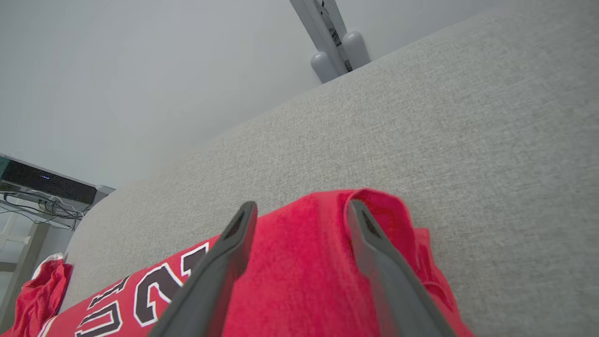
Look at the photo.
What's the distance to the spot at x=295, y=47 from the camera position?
43.6 cm.
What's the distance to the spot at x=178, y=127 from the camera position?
62.2 cm.
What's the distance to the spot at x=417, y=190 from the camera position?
13.3 cm.
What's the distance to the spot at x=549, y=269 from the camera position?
9.1 cm.
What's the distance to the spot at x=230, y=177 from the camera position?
24.5 cm.
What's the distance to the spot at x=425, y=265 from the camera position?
10.5 cm.
